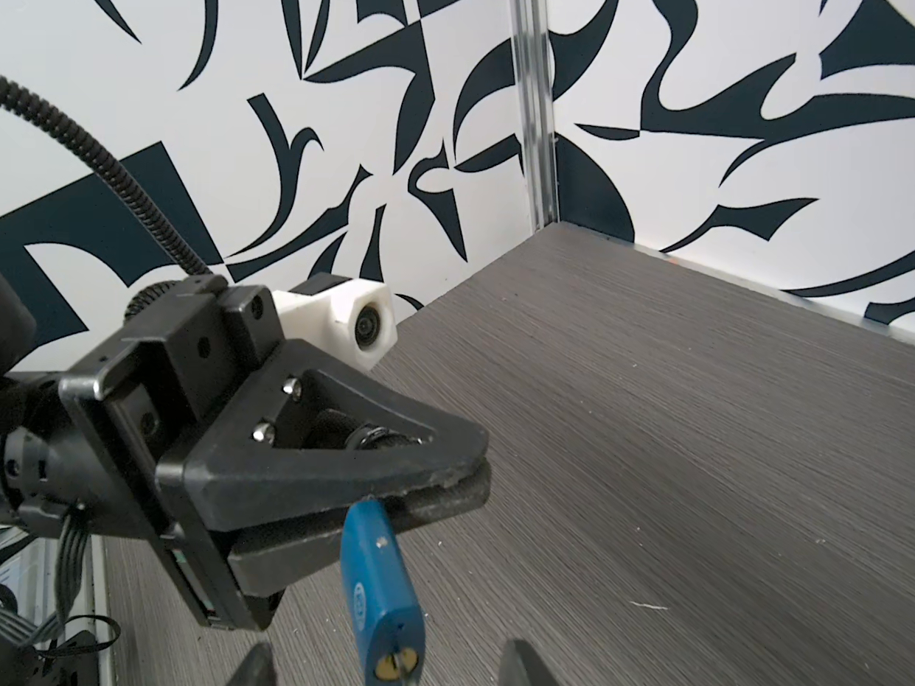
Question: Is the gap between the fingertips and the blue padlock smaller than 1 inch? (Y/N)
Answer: Y

